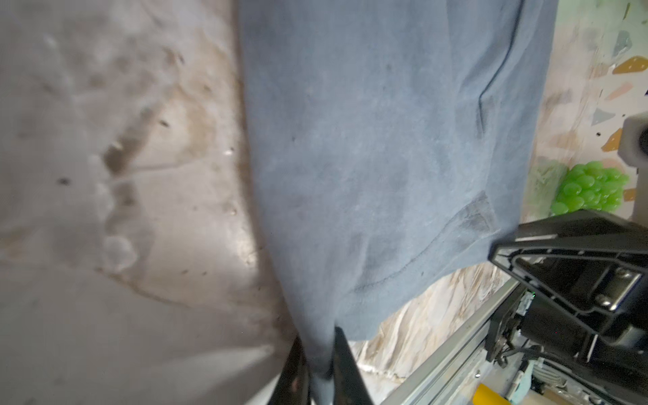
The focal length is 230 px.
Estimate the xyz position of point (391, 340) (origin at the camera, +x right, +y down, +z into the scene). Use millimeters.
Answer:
(44, 74, 139)

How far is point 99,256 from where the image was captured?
0.050 m

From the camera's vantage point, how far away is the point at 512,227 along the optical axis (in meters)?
0.174

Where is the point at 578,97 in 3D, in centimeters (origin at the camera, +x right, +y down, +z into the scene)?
(33.1, -13.6, 29.1)

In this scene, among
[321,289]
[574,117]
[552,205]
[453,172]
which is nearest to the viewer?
[321,289]

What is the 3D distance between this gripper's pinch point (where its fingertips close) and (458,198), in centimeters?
10.0

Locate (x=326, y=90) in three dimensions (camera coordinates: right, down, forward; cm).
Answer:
(0.2, -3.2, 6.6)

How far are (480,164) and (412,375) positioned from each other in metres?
0.150

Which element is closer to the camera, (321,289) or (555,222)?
(321,289)

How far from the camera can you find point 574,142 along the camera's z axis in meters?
0.345

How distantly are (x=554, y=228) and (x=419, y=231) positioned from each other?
134 mm

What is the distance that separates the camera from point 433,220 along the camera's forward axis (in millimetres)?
115

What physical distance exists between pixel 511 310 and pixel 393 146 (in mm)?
336

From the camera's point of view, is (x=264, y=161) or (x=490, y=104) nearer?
(x=264, y=161)

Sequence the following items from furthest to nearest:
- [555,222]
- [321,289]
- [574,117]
[574,117] > [555,222] > [321,289]

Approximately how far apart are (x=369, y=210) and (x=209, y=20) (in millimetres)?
70

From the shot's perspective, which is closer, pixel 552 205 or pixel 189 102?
pixel 189 102

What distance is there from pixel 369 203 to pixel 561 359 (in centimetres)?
40.0

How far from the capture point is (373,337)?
0.119 m

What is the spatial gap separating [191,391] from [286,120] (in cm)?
8.2

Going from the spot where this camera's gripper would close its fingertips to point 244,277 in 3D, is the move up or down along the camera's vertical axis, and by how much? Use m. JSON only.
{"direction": "up", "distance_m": 0.031}

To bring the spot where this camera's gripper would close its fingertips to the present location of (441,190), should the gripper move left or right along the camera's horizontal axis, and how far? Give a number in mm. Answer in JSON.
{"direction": "right", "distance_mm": 60}

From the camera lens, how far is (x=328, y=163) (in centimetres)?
7.2

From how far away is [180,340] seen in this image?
0.065 meters

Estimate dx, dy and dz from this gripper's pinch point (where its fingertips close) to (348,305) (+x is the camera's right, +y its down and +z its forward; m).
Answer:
(0.013, -0.012, 0.005)

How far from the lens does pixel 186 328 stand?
6.5 centimetres

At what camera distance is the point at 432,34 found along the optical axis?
0.080 meters
